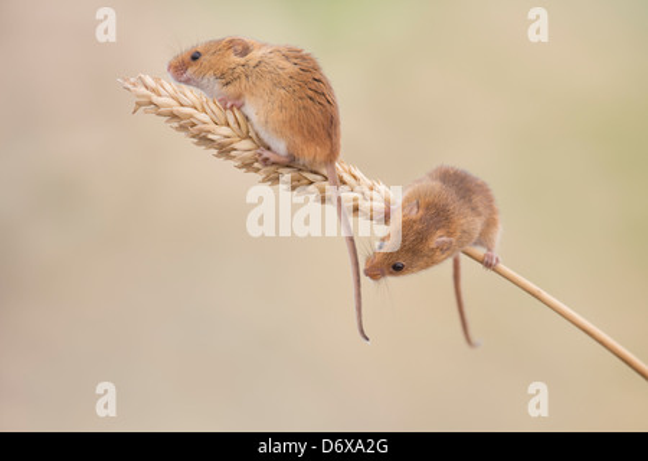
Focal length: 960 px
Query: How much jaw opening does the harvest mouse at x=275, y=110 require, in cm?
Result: 2.3 cm
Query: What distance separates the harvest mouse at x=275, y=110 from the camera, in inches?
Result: 10.1 in
